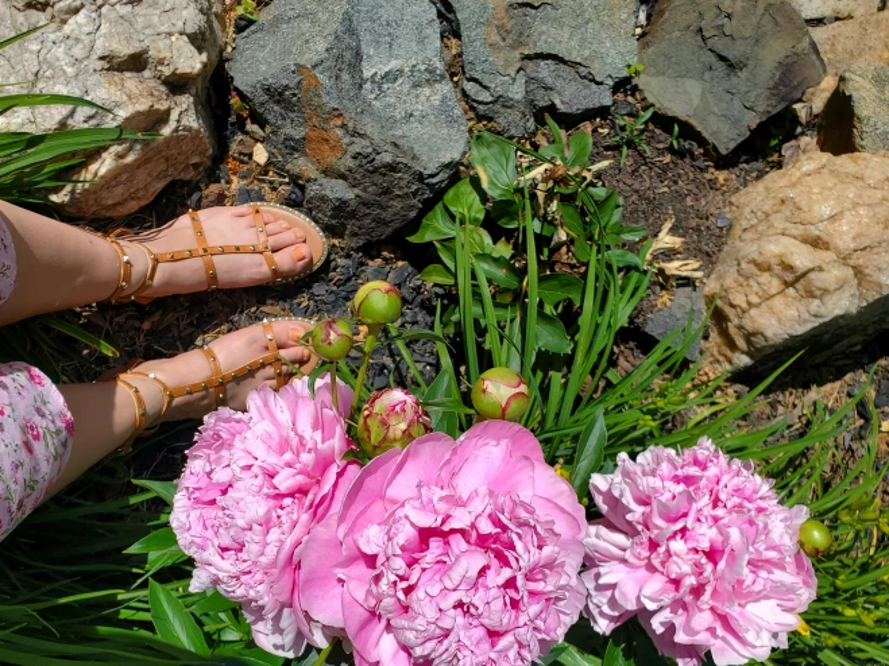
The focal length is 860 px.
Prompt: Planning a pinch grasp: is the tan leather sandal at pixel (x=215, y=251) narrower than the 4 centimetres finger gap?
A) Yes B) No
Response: B

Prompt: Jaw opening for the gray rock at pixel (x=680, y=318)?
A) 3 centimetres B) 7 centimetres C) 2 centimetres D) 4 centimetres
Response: B

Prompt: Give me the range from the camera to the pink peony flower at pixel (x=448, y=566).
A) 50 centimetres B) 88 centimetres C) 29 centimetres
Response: A

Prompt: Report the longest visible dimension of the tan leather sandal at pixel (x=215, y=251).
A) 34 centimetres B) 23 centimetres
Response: B

